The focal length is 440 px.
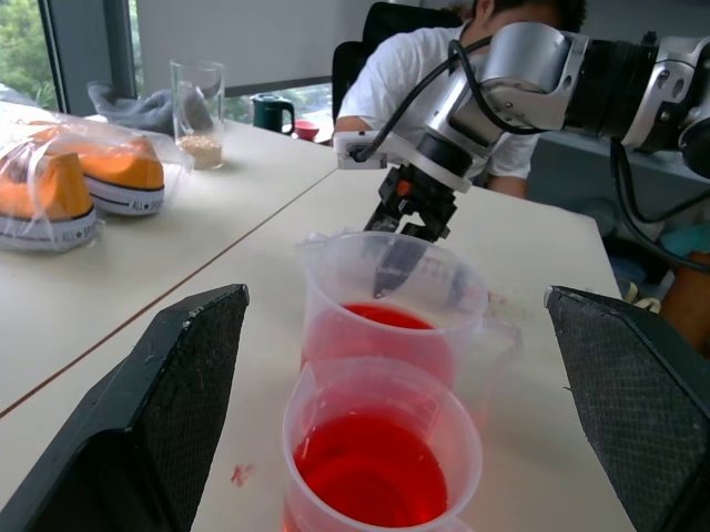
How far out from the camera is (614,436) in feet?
0.24

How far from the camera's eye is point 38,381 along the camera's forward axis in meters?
0.26

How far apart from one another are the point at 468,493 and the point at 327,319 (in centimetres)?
9.3

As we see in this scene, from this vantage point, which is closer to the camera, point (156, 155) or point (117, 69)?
point (156, 155)

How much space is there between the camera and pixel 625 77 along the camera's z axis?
266 millimetres

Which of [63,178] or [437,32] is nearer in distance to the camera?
[63,178]

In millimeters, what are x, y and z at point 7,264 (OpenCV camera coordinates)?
(-275, -3, 340)

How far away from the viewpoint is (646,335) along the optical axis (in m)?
0.07

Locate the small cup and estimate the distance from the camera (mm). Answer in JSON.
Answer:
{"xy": [383, 467], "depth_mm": 201}

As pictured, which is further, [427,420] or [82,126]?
[82,126]

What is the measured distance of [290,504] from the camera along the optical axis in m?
0.16

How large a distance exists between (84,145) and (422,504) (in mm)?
384

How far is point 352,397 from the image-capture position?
0.20m

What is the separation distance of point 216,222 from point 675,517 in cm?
44.0

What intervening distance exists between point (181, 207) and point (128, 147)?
84 mm

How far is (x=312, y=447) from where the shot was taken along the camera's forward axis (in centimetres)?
19.3

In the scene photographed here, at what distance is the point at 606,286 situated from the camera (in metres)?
0.48

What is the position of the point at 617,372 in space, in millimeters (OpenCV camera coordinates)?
(44, 18, 73)
